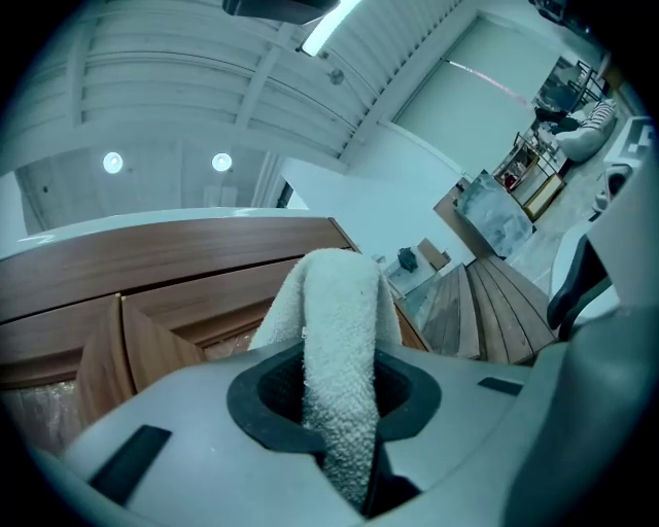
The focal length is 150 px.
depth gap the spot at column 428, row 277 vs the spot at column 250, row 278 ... 2.01 m
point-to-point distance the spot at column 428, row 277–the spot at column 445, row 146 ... 2.10 m
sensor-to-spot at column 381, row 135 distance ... 2.27 m
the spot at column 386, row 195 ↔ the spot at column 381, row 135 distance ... 1.15 m
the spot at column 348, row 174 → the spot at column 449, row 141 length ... 1.91 m
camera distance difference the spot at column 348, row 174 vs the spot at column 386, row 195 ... 0.41 m
